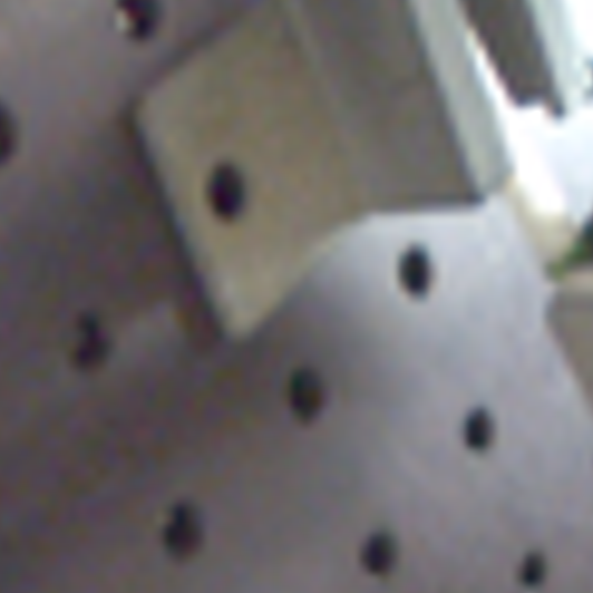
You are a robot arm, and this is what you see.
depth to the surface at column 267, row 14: 14.6 cm.
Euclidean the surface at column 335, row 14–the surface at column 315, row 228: 2.4 cm.
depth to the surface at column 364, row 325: 16.1 cm.
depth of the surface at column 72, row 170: 13.6 cm.
